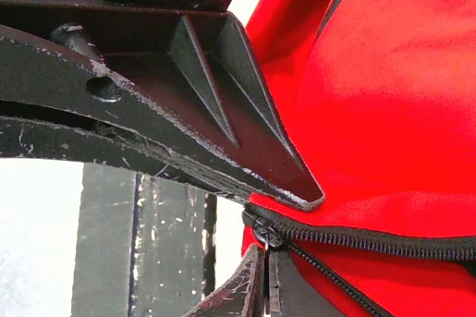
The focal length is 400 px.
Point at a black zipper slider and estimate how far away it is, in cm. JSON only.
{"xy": [268, 237], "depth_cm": 13.5}
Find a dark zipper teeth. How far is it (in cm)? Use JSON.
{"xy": [323, 269], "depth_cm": 13.3}
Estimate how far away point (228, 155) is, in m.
0.132
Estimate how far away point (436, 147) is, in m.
0.155
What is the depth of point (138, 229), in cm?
31.5
